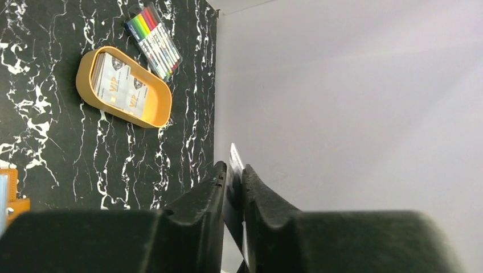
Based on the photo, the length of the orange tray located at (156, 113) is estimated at 19.3 cm.
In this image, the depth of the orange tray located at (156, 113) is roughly 54.1 cm.
